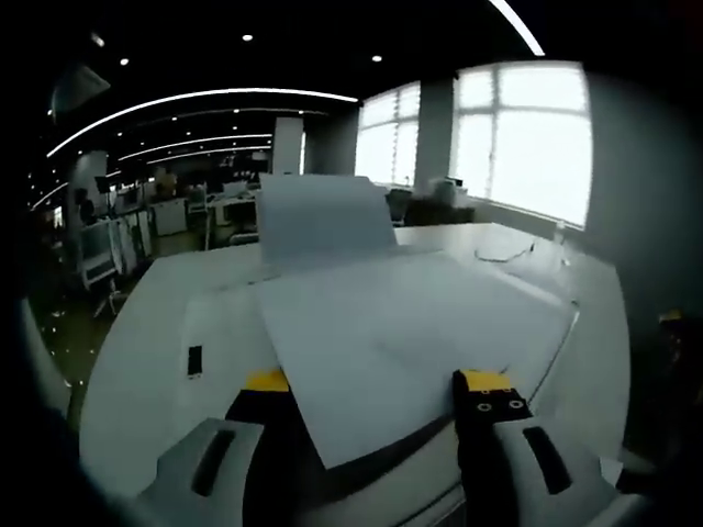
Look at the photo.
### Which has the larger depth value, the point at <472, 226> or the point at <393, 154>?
the point at <393, 154>

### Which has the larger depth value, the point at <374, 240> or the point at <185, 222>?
the point at <185, 222>

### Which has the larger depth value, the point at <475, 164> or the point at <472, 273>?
the point at <475, 164>

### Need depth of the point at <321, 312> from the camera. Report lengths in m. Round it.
~0.2 meters

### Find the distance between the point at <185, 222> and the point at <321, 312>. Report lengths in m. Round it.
~5.1 meters

